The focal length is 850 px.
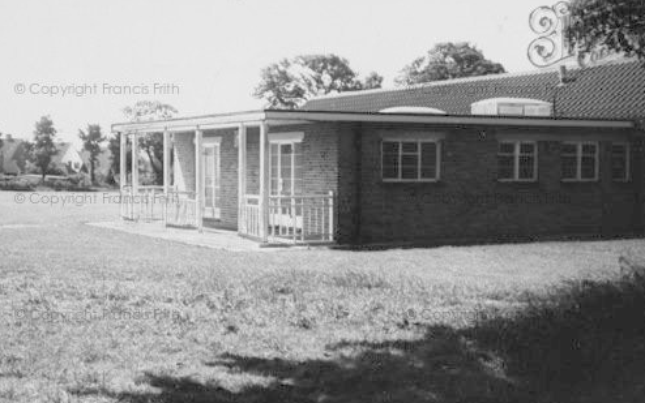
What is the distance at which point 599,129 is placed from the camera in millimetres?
22231

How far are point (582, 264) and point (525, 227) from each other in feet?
21.6

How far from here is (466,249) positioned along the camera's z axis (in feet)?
56.7

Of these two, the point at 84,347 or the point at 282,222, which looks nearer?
the point at 84,347

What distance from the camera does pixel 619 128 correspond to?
22.3 metres

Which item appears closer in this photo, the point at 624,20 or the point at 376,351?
the point at 376,351

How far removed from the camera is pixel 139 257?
599 inches

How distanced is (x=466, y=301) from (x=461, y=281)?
1.88 meters

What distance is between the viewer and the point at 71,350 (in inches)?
307

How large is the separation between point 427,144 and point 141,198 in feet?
31.0

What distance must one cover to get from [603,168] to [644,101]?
214 cm

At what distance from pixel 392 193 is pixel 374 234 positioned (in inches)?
39.8

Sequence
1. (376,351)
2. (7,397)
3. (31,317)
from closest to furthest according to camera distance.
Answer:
1. (7,397)
2. (376,351)
3. (31,317)

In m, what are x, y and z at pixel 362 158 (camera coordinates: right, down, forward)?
(0.88, -0.95, 18.74)

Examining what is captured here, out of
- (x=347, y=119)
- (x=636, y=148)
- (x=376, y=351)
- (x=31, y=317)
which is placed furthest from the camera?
(x=636, y=148)

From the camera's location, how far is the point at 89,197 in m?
50.1

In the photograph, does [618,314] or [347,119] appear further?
[347,119]

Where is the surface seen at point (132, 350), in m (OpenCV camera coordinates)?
(-1.75, 1.37, 7.85)

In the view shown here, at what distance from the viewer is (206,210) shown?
997 inches

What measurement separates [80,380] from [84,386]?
201 millimetres

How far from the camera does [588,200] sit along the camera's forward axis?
22.2m

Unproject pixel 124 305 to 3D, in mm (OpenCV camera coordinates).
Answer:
(-2345, 1238, 10071)

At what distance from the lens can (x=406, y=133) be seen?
63.3ft
